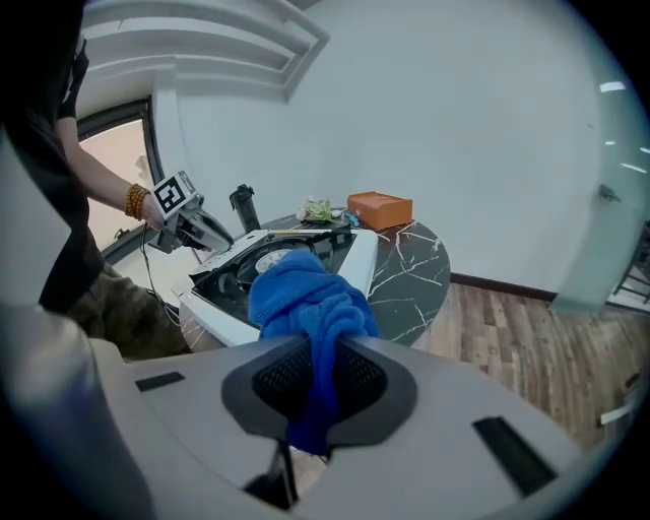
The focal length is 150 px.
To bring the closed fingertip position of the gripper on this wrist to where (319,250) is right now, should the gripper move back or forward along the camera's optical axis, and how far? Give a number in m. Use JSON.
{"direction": "forward", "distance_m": 0.125}

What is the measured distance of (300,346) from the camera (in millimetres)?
82

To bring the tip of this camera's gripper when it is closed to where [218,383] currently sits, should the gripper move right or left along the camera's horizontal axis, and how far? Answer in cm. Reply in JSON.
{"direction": "left", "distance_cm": 3.3}

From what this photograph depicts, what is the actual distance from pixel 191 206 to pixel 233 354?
32.8 cm

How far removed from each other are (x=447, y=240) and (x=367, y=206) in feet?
2.851

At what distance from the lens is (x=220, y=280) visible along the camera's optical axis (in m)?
0.209

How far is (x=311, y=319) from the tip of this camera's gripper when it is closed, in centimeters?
1.4

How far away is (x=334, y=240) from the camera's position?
0.253 meters

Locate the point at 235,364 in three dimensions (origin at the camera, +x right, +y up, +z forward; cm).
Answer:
(-4.0, -4.8, 5.4)

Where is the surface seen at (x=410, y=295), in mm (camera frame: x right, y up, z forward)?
(145, -64, 235)

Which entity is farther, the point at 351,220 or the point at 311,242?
the point at 351,220

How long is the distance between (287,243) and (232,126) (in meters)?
1.169

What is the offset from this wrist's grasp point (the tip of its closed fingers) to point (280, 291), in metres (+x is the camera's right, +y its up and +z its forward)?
(-0.024, 0.028, -0.001)

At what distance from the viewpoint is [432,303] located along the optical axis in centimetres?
21.1

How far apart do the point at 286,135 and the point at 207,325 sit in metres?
1.341

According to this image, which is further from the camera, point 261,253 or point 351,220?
point 351,220

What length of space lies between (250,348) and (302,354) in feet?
0.102

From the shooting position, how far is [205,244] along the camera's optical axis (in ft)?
0.877

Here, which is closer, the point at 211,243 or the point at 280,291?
the point at 280,291

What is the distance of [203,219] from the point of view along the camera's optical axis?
0.291 metres

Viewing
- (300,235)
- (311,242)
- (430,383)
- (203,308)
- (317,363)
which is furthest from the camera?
(300,235)

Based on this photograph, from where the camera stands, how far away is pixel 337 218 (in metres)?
0.637

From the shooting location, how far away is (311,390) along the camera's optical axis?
0.302 feet

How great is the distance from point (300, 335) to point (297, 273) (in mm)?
44

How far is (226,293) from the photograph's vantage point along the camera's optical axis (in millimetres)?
184

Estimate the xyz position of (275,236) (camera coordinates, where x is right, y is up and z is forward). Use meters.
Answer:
(-0.111, 0.048, 0.336)

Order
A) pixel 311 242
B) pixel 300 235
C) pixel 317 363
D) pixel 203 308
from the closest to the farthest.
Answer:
pixel 317 363 → pixel 203 308 → pixel 311 242 → pixel 300 235
